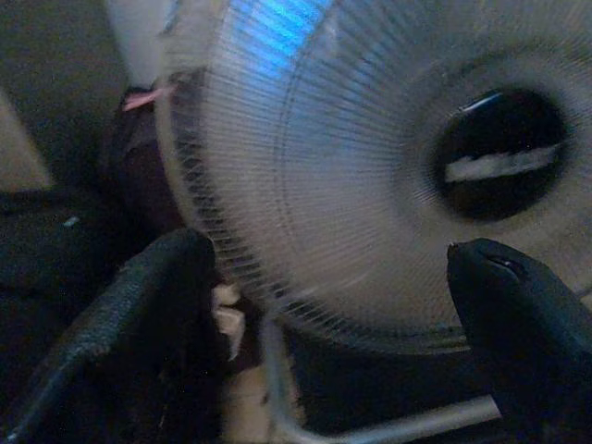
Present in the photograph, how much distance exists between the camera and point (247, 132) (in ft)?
0.85

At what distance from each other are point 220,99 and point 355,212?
0.13m

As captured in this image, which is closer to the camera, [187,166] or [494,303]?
[494,303]

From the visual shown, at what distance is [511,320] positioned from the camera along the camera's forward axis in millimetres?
73

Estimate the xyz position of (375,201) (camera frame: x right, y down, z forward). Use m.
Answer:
(0.056, -0.015, 0.281)

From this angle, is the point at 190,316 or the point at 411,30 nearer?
the point at 190,316

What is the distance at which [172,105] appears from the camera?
25.9cm

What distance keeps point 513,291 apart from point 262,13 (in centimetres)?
20.9

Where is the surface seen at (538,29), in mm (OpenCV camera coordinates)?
(144, -115, 225)

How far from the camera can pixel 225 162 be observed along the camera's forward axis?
0.28m

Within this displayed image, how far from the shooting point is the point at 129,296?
0.220ft

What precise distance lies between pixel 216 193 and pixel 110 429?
24.0 cm

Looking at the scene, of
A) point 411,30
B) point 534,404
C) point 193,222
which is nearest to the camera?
point 534,404

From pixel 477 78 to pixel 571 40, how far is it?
0.06 m

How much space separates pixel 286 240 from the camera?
0.31m

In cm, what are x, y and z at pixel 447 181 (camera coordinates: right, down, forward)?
(10.3, -2.7, 26.1)

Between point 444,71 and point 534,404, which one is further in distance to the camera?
point 444,71

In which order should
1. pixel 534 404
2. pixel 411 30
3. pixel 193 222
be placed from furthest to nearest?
pixel 193 222, pixel 411 30, pixel 534 404

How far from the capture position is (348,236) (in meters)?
0.30

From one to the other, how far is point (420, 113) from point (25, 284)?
390 millimetres

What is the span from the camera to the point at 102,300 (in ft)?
0.22

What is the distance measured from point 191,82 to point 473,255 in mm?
217

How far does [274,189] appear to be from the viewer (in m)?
0.28
